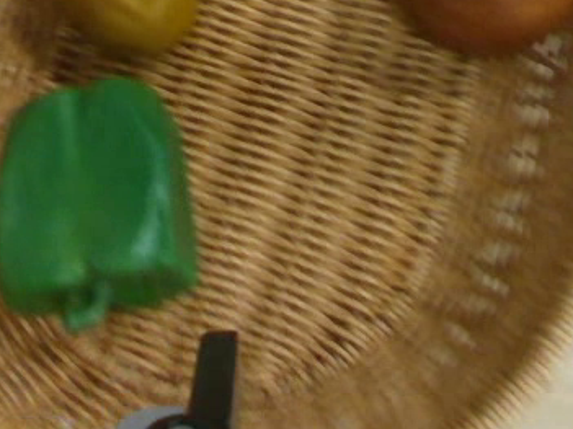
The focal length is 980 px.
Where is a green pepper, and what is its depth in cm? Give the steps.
Pixel: (97, 237)
Opposite edges: (74, 88), (105, 315)
Apparent size = √((105 - 74)² + (315 - 88)²) = 229 px
Real size ≈ 7.9 cm
Depth = focal length · real size / apparent size = 980 · 7.9 / 229 = 33.8 cm
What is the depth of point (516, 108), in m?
0.387
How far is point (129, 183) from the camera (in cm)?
33.0
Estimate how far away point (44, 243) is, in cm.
32.4
